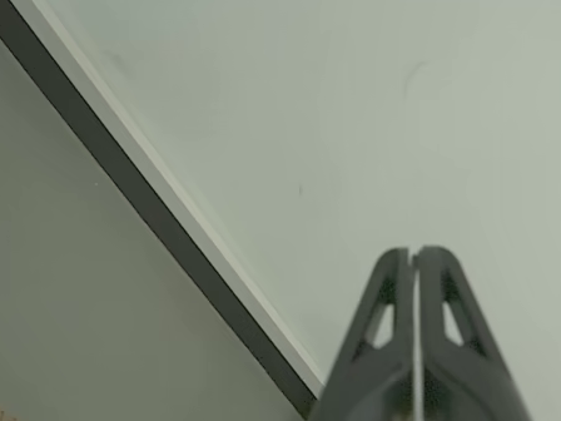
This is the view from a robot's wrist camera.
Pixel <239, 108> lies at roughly 65 centimetres from the camera.
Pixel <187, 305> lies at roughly 79 centimetres from the camera.
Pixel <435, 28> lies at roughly 54 centimetres from the camera.
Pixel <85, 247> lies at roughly 69 centimetres from the camera.
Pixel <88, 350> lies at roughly 65 centimetres from the camera.
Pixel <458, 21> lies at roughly 53 centimetres from the camera.
